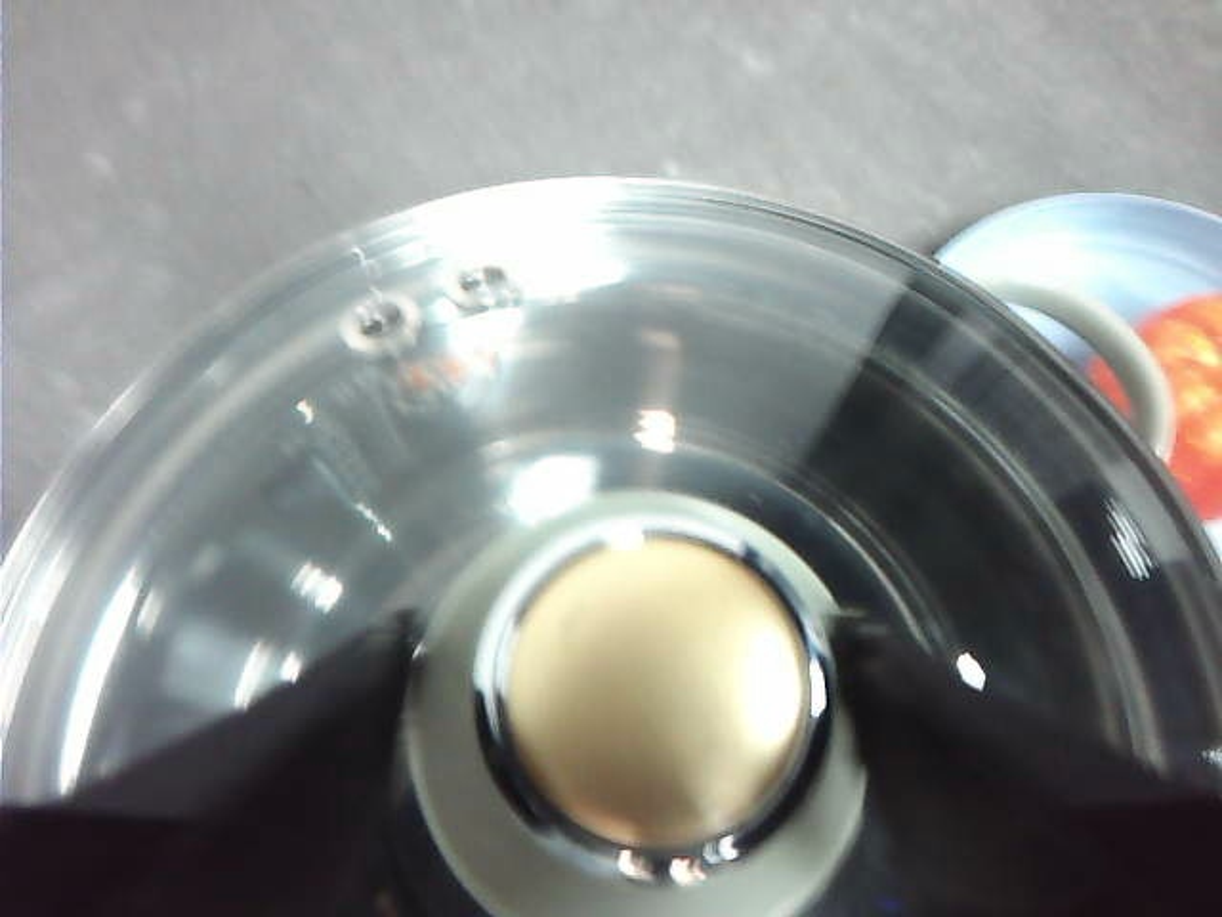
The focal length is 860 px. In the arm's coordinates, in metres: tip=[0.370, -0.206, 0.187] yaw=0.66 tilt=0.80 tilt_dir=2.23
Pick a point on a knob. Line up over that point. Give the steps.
Knob: at (659, 694)
Going straight down, the gripper lands at: (625, 635)
Offset right in the image ≈ 0.004 m
Offset up in the image ≈ -0.012 m
Image right, in the arm's axes = (cos(yaw), sin(yaw)) = (cos(0.66), sin(0.66)) = (0.790, 0.613)
Image up, in the arm's axes = (-sin(yaw), cos(yaw)) = (-0.613, 0.790)
Move = offset right · image right + offset up · image up = 0.004 · (0.790, 0.613) + (-0.012) · (-0.613, 0.790) = (0.011, -0.007) m
Goal = tip + move = (0.370, -0.206) + (0.011, -0.007) = (0.381, -0.213) m
Length of the move = √(0.011² + (-0.007)²) = 0.013 m
Lined up already (within 0.02 m)? 0.013 < 0.02, so yes
